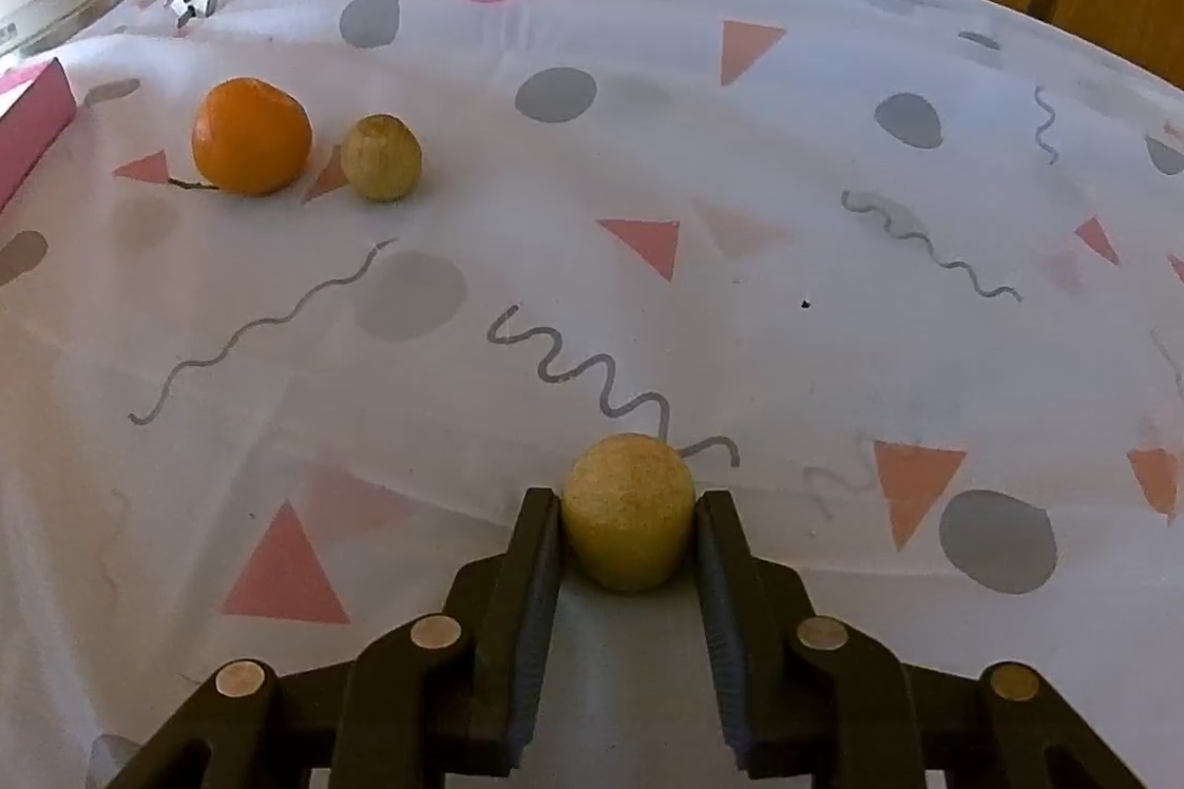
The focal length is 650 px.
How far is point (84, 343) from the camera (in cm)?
13.3
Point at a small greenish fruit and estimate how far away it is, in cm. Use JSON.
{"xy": [382, 156], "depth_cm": 17.0}
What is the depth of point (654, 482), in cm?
11.1
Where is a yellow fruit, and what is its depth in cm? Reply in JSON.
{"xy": [627, 526], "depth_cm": 10.7}
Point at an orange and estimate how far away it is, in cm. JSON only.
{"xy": [251, 134], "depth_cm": 16.3}
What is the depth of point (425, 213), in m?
0.18
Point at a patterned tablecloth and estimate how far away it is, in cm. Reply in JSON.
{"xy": [745, 233], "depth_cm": 18.5}
